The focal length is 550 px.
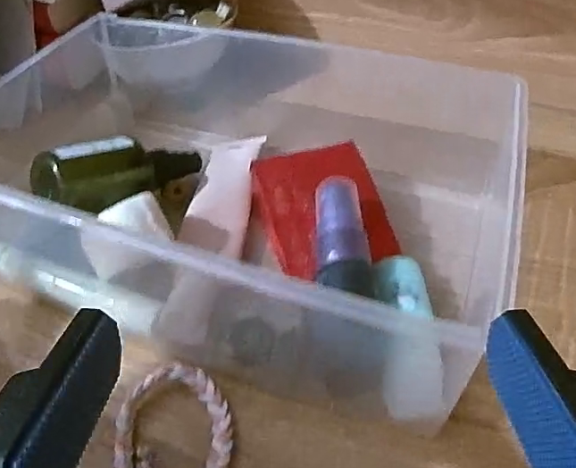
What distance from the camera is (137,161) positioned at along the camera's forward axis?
0.874 feet

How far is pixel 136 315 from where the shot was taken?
21.8 cm

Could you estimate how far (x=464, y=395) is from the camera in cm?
21.1

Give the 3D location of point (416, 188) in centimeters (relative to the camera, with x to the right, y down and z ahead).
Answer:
(7.2, -2.5, 30.4)

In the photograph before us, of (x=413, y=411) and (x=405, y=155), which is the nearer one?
(x=413, y=411)

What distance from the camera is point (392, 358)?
16.6 cm

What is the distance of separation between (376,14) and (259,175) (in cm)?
17.6

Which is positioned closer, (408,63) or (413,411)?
(413,411)

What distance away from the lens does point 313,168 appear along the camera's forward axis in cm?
27.4

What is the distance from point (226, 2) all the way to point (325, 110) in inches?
4.82

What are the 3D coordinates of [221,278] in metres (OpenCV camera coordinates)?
(-0.020, 0.014, 0.168)

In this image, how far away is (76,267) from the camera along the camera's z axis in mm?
209

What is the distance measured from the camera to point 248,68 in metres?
0.30

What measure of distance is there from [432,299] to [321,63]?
0.13 m

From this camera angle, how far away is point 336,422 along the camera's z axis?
206 mm

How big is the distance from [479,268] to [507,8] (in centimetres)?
19.7

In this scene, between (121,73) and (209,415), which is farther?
(121,73)

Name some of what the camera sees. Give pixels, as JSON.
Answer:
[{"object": "braided bracelet", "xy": [177, 450]}, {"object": "clear plastic bin", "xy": [498, 209]}]
